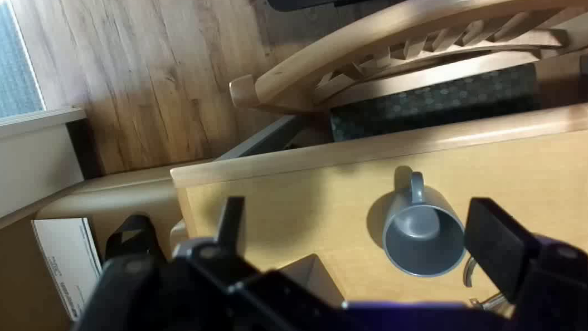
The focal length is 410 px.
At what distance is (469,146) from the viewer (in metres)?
0.513

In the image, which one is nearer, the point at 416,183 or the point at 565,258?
the point at 565,258

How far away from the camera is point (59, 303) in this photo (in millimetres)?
1089

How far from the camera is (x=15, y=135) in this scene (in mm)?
1224

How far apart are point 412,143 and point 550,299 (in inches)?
17.68

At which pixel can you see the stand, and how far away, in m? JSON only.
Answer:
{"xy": [469, 272], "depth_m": 0.557}

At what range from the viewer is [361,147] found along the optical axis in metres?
0.542

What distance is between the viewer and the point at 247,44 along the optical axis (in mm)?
1321

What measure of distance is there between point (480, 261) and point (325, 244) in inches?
17.57

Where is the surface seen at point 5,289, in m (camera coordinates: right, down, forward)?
(-0.708, 0.305, 0.977)

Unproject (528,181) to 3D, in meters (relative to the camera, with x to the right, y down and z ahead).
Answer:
(0.285, 0.020, 0.511)

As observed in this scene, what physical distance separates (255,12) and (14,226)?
3.014 ft

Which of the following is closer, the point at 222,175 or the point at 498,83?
the point at 222,175

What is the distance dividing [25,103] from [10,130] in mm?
409

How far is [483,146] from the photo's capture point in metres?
0.510

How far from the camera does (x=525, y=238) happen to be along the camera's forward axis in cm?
13.0

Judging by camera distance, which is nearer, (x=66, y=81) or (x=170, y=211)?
(x=170, y=211)

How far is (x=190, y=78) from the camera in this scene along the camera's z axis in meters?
1.397
